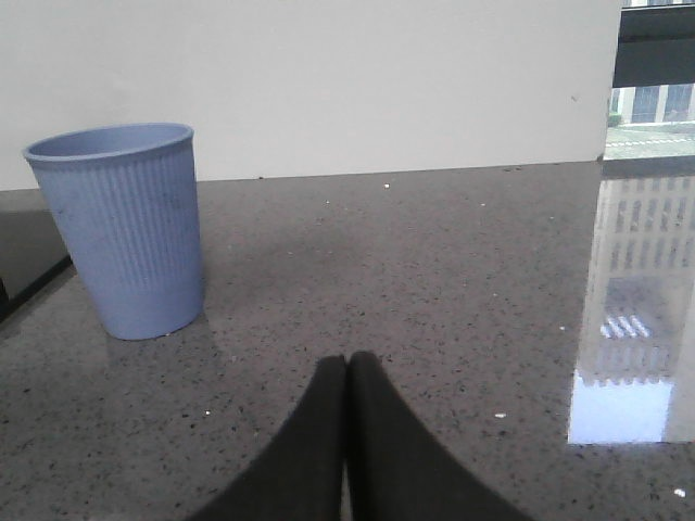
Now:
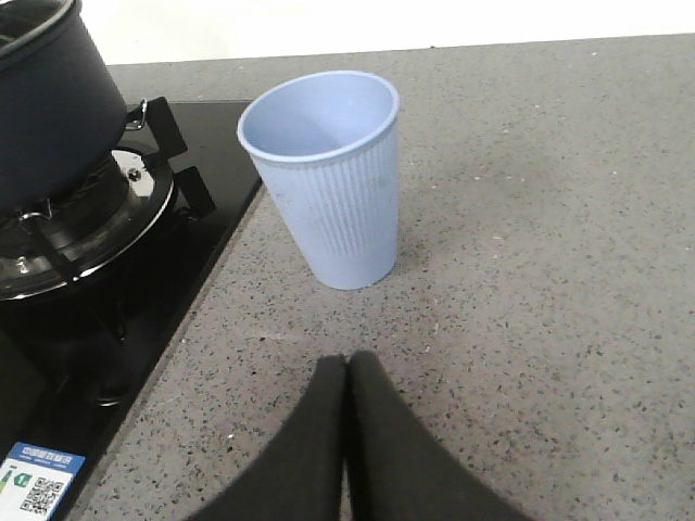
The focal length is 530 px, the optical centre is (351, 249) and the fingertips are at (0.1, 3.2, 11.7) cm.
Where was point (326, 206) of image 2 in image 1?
[111, 220]
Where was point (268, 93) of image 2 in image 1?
[62, 134]
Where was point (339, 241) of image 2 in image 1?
[128, 267]
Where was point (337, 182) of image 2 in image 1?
[122, 189]
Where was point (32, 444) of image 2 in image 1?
out of view
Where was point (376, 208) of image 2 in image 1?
[169, 232]
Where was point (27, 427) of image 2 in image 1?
out of view
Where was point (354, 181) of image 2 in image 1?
[142, 192]
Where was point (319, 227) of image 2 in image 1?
[105, 248]
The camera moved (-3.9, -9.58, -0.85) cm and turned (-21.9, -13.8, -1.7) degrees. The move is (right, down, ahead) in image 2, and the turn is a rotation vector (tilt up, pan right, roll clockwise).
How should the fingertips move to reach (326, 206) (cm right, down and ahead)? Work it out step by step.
In image 1: (111, 220)
Lens distortion: small
With the camera's turn undone = (111, 220) rotated by (21.9, 13.8, 1.7) degrees = (242, 6)
Parallax in y = 6 − 206 = -200 px
Pixels from centre = 6 − 249 = -243 px
Depth = (focal length × move down − pixels from centre × move ahead) ÷ parallax = (530 × (-9.58) − (-243) × (-0.85)) ÷ (-200) = (-5077.4 − 206.55) ÷ (-200) = -5283.95 ÷ (-200) = 26.4 cm
Right of the camera = (x − centre x) × depth ÷ focal length = (326 − 351) × 26.4 ÷ 530 = -1.2 cm
Down from the camera = (y − centre y) × depth ÷ focal length = (206 − 249) × 26.4 ÷ 530 = -2.1 cm
From the fingertips = (right, down, depth) − fingertips = (-1.2, -2.1, 26.4) − (0.1, 3.2, 11.7) = (-1.3, -5.3, 14.7) cm
Would closing now pinch that exact spot? no
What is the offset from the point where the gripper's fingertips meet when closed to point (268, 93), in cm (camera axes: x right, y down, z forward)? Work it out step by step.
In image 1: (62, 134)
Lens distortion: small
With the camera's turn undone = (62, 134) rotated by (21.9, 13.8, 1.7) degrees = (185, -93)
Parallax in y = -93 − 93 = -186 px
Pixels from centre = -93 − 249 = -342 px
Depth = (focal length × move down − pixels from centre × move ahead) ÷ parallax = (530 × (-9.58) − (-342) × (-0.85)) ÷ (-186) = (-5077.4 − 290.7) ÷ (-186) = -5368.1 ÷ (-186) = 28.9 cm
Right of the camera = (x − centre x) × depth ÷ focal length = (268 − 351) × 28.9 ÷ 530 = -4.5 cm
Down from the camera = (y − centre y) × depth ÷ focal length = (93 − 249) × 28.9 ÷ 530 = -8.5 cm
From the fingertips = (right, down, depth) − fingertips = (-4.5, -8.5, 28.9) − (0.1, 3.2, 11.7) = (-4.6, -11.7, 17.2) cm
Would closing now pinch that exact spot? no
